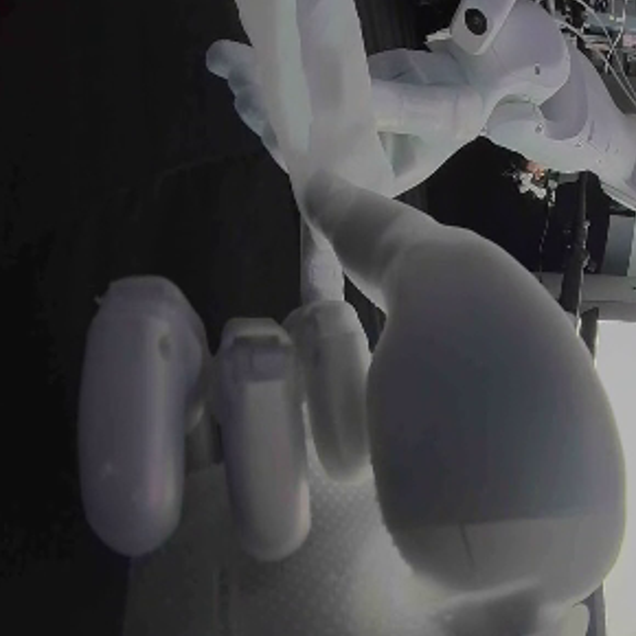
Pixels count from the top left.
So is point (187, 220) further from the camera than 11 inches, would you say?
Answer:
Yes
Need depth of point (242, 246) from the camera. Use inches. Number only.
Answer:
30.7
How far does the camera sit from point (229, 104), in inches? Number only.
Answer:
27.0
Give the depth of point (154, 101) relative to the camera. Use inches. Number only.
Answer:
20.4
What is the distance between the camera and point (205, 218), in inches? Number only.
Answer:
26.5
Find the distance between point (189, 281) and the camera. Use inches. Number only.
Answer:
25.6
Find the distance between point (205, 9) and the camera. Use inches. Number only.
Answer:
22.0
